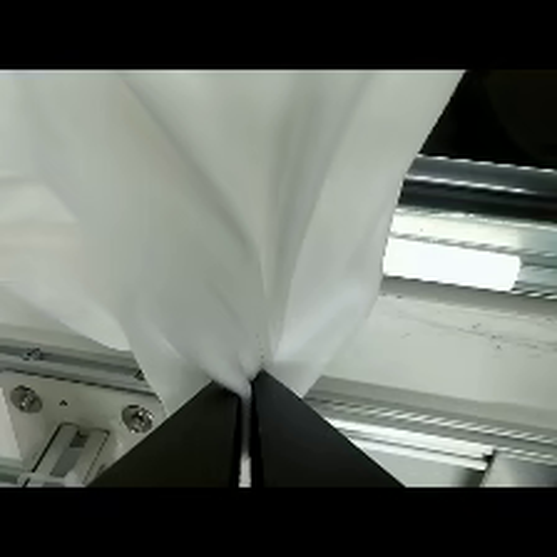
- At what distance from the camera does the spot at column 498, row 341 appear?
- Roughly 29 cm
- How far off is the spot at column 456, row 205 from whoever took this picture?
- Roughly 26 cm
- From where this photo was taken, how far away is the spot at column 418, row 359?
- Roughly 30 cm
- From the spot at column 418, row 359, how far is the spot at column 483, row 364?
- Roughly 3 cm
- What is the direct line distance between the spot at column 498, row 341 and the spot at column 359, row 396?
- Roughly 8 cm
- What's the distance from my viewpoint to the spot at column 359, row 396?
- Roughly 33 cm
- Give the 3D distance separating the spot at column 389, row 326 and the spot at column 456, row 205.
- Roughly 7 cm
